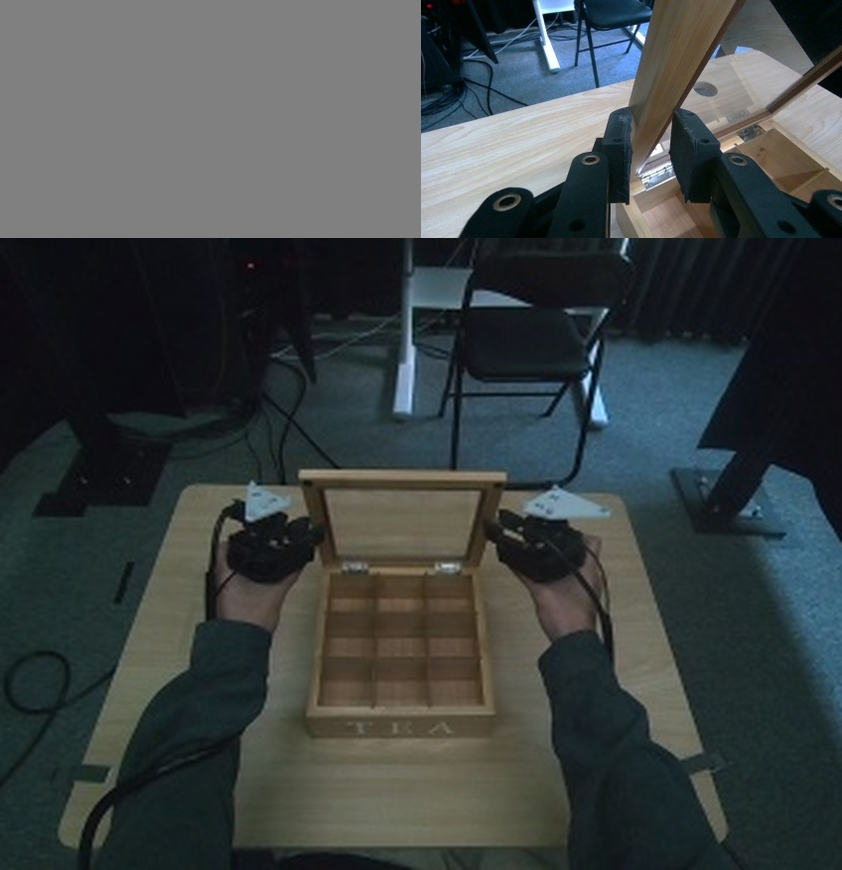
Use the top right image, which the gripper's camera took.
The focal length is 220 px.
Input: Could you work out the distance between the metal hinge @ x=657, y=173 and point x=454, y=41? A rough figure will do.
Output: ~171 cm
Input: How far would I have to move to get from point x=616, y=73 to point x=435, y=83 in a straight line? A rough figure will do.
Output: ~100 cm
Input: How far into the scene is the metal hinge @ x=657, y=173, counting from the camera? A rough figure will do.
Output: ~22 cm
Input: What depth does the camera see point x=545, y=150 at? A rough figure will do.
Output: ~32 cm
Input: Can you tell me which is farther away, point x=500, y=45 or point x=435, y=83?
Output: point x=500, y=45
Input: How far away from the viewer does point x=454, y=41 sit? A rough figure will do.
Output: ~136 cm
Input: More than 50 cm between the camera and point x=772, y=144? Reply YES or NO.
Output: NO
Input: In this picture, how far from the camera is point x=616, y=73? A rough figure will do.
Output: ~147 cm
